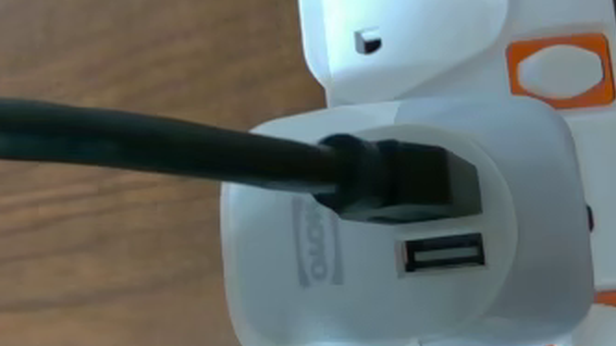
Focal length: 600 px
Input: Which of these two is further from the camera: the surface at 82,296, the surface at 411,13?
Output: surface at 82,296
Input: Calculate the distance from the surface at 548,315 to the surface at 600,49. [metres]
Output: 0.063
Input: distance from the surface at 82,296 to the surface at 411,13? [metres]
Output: 0.141
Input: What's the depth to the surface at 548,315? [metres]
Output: 0.095
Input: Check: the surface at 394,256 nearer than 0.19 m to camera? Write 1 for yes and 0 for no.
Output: 1
